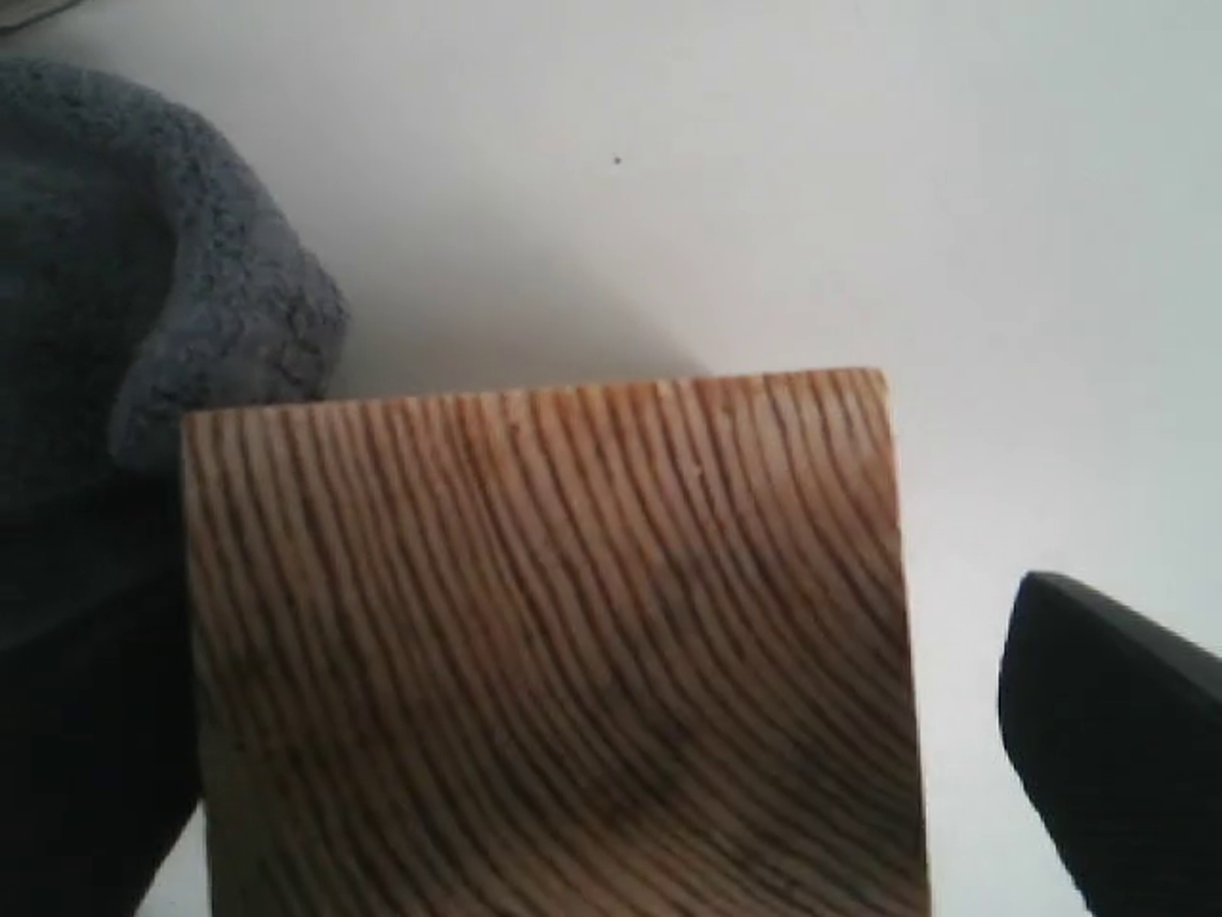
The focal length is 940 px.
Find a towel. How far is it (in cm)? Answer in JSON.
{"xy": [132, 287], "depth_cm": 14.9}
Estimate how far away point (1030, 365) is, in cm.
19.9
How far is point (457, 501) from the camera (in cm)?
10.4
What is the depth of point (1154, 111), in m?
0.204
